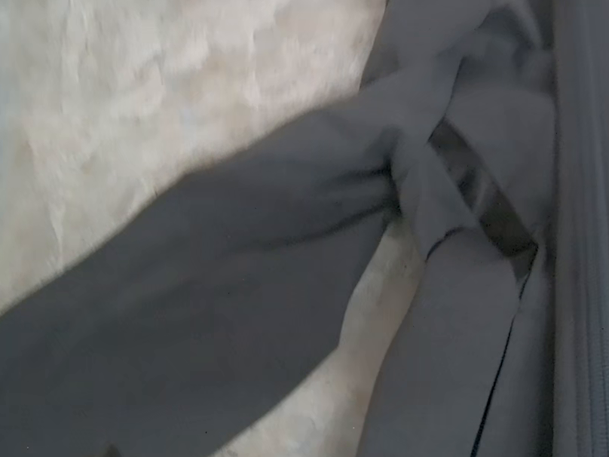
### Say how far the surface at (x=595, y=18) is from the surface at (x=372, y=4). Answer in meters. Use a full sentence.
The real-world distance between the surface at (x=595, y=18) and the surface at (x=372, y=4) is approximately 0.150 m.

### Say how far the surface at (x=119, y=20) is from the surface at (x=552, y=103). Answer in meters. Use a full sentence.
The real-world distance between the surface at (x=119, y=20) and the surface at (x=552, y=103) is approximately 0.303 m.

### Say how far the surface at (x=167, y=67) is from the surface at (x=371, y=385). Answer in meters. Use a full sentence.
The real-world distance between the surface at (x=167, y=67) and the surface at (x=371, y=385) is approximately 0.239 m.

### the surface at (x=372, y=4) or the surface at (x=552, y=103) nearer to camera
Use a full sentence.
Of the surface at (x=372, y=4) and the surface at (x=552, y=103), nearest the camera position is the surface at (x=552, y=103).

### How far away does the surface at (x=595, y=18) sit from the point where this was shot? Answer in meters. Use a full sentence.
Relative to the camera, the surface at (x=595, y=18) sits at a depth of 0.269 m.

### Which of the two, the surface at (x=119, y=20) or the surface at (x=371, y=385), is further from the camera? Use a full sentence.
Of the surface at (x=119, y=20) and the surface at (x=371, y=385), the one sitting further away is the surface at (x=119, y=20).

